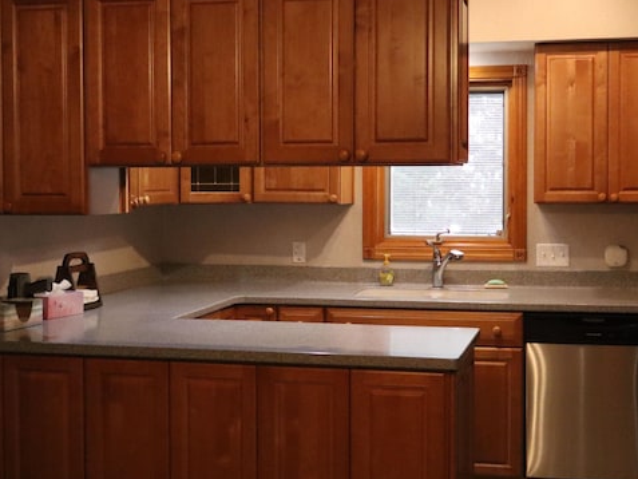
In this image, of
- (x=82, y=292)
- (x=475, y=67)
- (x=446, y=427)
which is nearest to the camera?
(x=446, y=427)

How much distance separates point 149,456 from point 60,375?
43cm

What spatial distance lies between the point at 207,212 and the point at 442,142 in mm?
2523

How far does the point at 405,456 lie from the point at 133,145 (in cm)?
149

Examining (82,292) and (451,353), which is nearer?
(451,353)

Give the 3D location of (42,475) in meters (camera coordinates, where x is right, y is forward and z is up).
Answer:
(-0.98, 3.61, -0.84)

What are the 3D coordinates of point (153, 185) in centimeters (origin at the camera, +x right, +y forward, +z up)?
(-80, 486, 26)

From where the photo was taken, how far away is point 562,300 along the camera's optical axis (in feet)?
15.3

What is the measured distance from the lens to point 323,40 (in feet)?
11.4

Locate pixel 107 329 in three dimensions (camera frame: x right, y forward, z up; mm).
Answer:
(-798, 3832, -341)

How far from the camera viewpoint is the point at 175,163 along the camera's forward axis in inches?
145

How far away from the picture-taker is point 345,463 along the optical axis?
3307mm

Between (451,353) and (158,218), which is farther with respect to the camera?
(158,218)

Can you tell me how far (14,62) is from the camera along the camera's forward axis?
3.76 m

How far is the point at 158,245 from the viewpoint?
5.74 meters

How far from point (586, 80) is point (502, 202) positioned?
0.84 metres

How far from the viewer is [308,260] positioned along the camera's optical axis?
5568 mm

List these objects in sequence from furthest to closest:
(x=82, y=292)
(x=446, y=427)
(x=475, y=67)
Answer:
(x=475, y=67) > (x=82, y=292) > (x=446, y=427)

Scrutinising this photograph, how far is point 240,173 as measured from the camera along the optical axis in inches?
206

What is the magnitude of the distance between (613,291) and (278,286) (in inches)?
67.1

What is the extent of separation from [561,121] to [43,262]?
8.24ft

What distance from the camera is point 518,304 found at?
4.58 m
